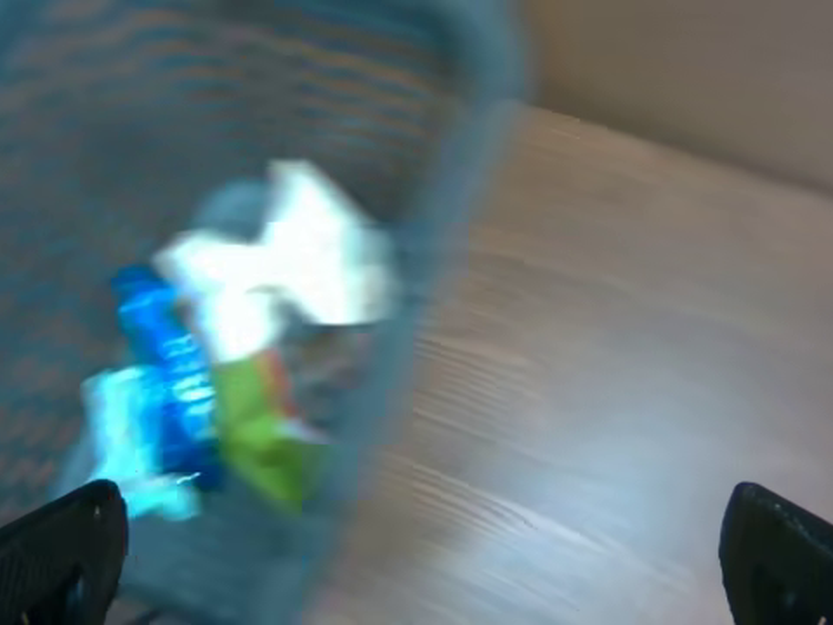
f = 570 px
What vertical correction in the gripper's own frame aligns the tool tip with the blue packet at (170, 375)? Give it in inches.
down by 6.6 in
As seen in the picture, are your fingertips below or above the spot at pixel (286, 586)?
above
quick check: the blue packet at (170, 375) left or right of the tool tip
left
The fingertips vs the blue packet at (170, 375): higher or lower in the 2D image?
lower
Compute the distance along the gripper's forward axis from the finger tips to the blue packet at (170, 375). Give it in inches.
12.2 in
